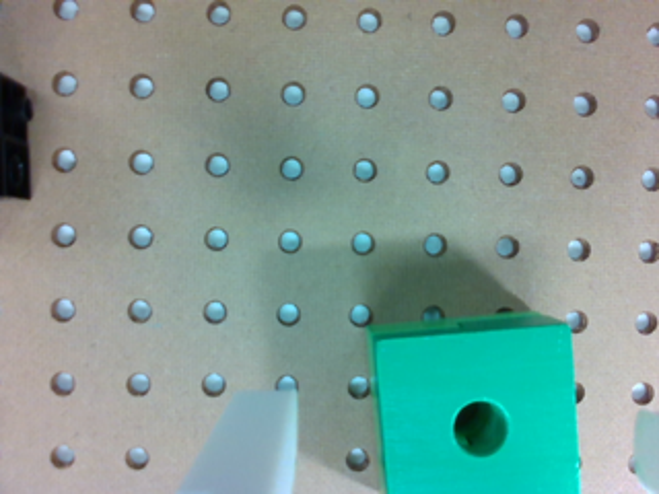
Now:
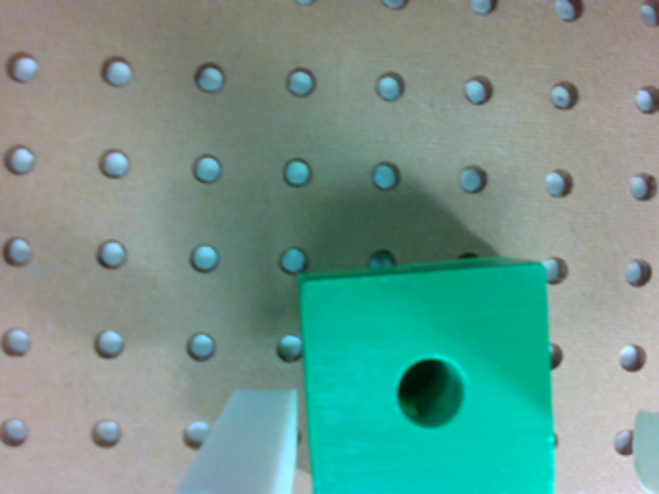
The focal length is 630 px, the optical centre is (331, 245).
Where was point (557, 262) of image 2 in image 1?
[578, 314]
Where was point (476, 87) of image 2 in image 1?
[508, 170]
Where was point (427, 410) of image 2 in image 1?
[476, 441]
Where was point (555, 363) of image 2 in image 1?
[578, 398]
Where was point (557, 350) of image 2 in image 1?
[580, 388]
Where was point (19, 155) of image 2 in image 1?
[140, 232]
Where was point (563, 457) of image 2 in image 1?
[586, 476]
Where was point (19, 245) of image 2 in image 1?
[141, 305]
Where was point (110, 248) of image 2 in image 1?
[213, 306]
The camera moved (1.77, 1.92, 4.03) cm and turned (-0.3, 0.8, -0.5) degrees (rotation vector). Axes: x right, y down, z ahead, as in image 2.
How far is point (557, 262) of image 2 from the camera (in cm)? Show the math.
Same point in image 1: (578, 314)
Lens distortion: small
Without the rotation = (578, 314) rotated by (0.3, -0.8, 0.5) degrees = (567, 312)
Disparity in y = 312 - 262 = 50 px
Pixels from centre = 312 - 245 = 67 px
Depth = (focal length * move down - pixels from centre * move ahead) / disparity = (630 * 1.92 - 67 * 4.03) / 50 = (1209.6 - 270.01) / 50 = 939.59 / 50 = 18.8 cm
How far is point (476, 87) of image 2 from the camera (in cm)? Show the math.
Same point in image 1: (508, 170)
Lens distortion: small
Without the rotation = (508, 170) rotated by (0.3, -0.8, 0.5) degrees = (499, 168)
Disparity in y = 168 - 87 = 81 px
Pixels from centre = 168 - 245 = -77 px
Depth = (focal length * move down - pixels from centre * move ahead) / disparity = (630 * 1.92 - (-77) * 4.03) / 81 = (1209.6 - (-310.31)) / 81 = 1519.91 / 81 = 18.8 cm
